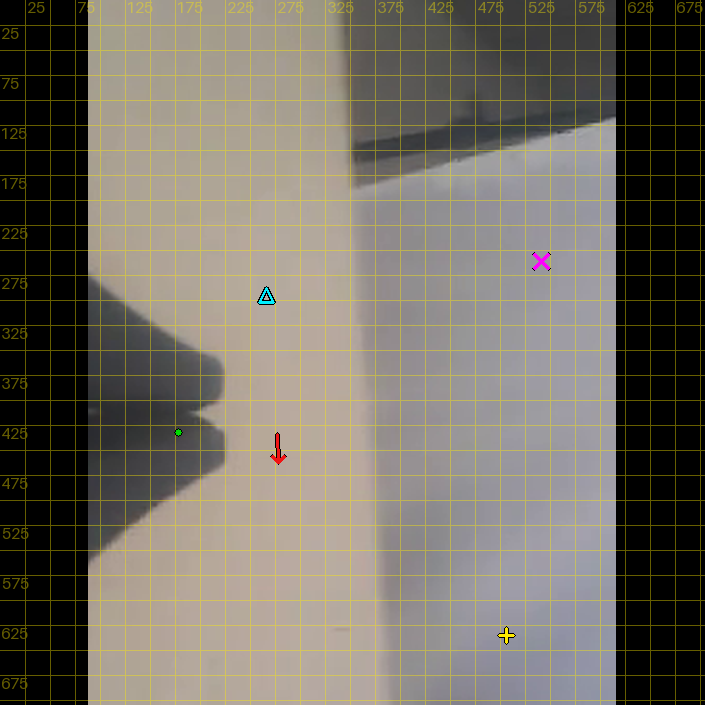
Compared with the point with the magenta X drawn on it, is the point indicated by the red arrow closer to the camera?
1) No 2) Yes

2)

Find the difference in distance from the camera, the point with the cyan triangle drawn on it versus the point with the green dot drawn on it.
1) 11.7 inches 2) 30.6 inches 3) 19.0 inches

3)

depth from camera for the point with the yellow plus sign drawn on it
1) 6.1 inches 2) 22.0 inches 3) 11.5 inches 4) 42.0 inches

4)

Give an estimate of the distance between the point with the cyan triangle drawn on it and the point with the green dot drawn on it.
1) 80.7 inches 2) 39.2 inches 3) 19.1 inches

3)

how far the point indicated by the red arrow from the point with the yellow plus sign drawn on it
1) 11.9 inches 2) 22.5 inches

2)

